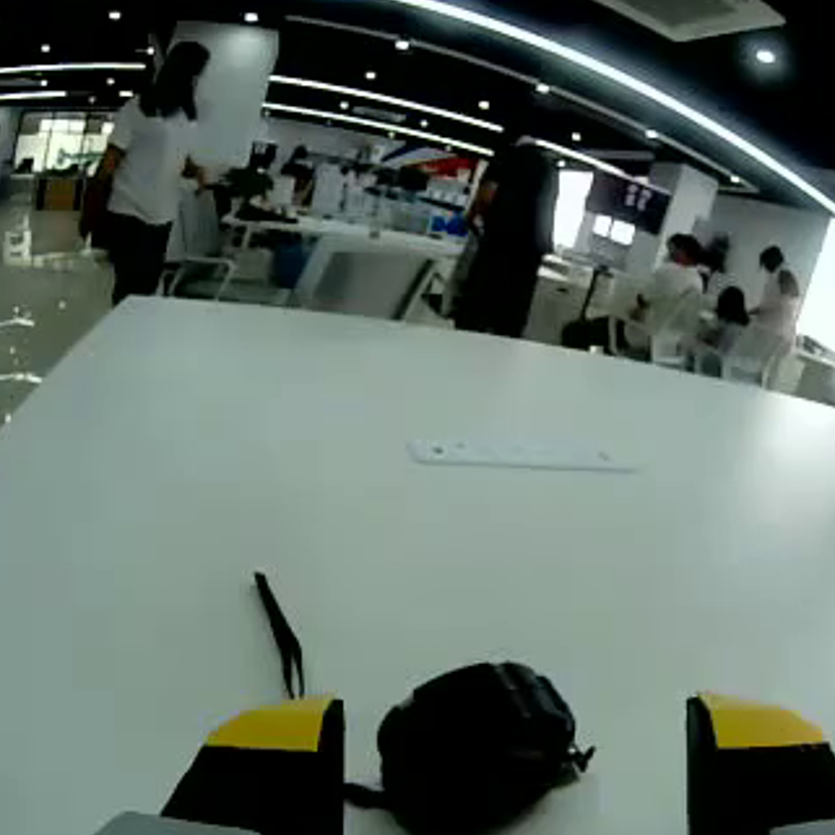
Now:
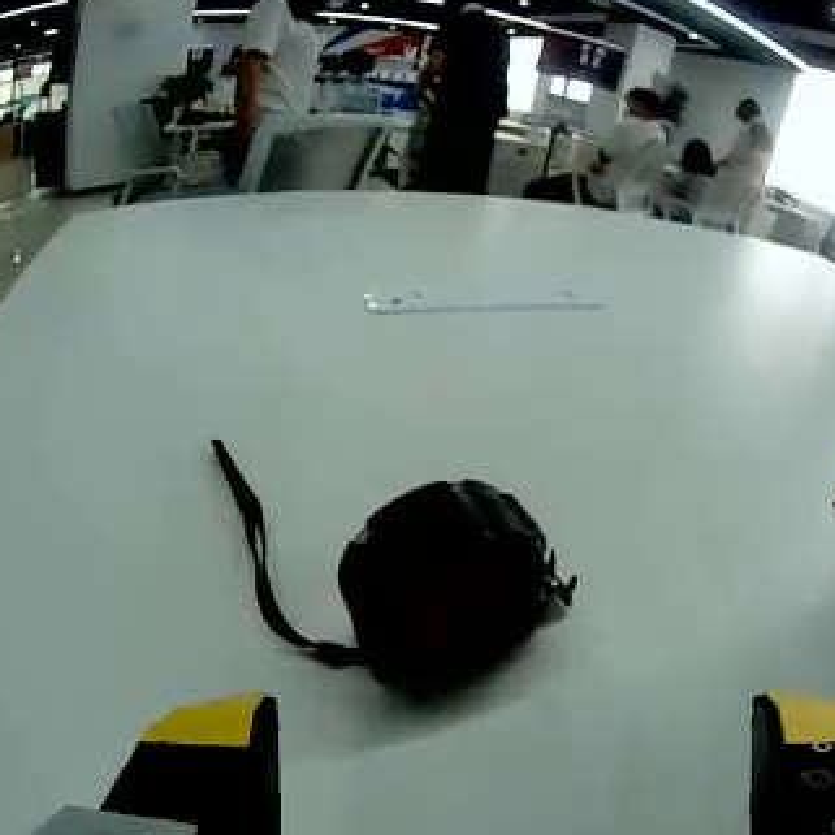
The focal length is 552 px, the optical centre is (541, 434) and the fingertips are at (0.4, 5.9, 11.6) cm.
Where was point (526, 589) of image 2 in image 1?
[552, 762]
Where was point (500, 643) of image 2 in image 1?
[521, 801]
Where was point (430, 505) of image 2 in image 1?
[473, 683]
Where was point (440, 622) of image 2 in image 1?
[472, 781]
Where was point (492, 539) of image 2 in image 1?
[529, 719]
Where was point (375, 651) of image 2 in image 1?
[401, 800]
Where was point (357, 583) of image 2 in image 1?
[394, 741]
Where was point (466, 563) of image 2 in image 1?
[504, 732]
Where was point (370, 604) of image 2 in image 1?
[403, 759]
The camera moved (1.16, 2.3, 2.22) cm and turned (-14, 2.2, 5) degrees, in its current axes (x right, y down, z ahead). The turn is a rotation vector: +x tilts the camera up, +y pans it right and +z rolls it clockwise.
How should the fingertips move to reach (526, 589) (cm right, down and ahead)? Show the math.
Same point in image 1: (552, 762)
Lens distortion: too large to triangulate
Depth ≈ 21.9 cm
Right of the camera ≈ -0.6 cm
Down from the camera ≈ 6.3 cm
Offset = (right, down, depth) - fingertips = (-0.6, 6.3, 21.9) - (0.4, 5.9, 11.6) = (-1.0, 0.4, 10.3) cm
If I closed now, would that point be between the fingertips? no
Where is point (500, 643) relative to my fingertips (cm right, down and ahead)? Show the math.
Same point in image 1: (521, 801)
Lens distortion: too large to triangulate
Depth ≈ 22.8 cm
Right of the camera ≈ -1.8 cm
Down from the camera ≈ 9.1 cm
Offset = (right, down, depth) - fingertips = (-1.8, 9.1, 22.8) - (0.4, 5.9, 11.6) = (-2.2, 3.2, 11.2) cm
If I closed now, would that point be between the fingertips? no
